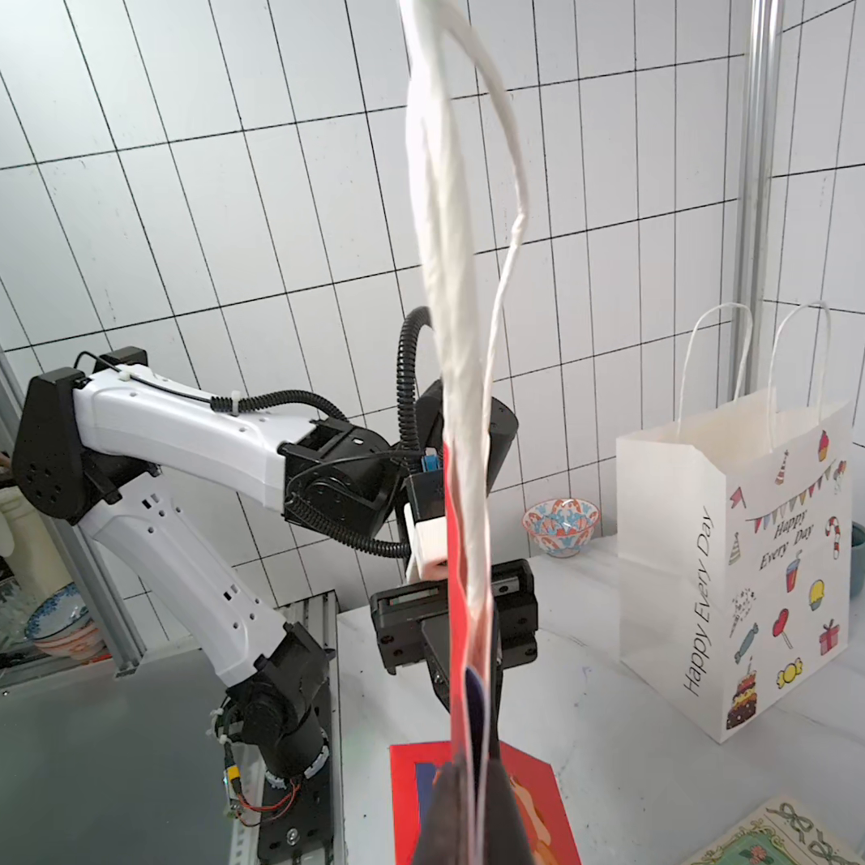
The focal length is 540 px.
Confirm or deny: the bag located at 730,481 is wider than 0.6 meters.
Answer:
Nope
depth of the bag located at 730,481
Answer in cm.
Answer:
About 43.0 centimeters
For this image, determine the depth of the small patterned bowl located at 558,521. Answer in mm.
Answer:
About 863 millimeters
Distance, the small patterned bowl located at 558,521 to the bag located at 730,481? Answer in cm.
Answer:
About 44.1 centimeters
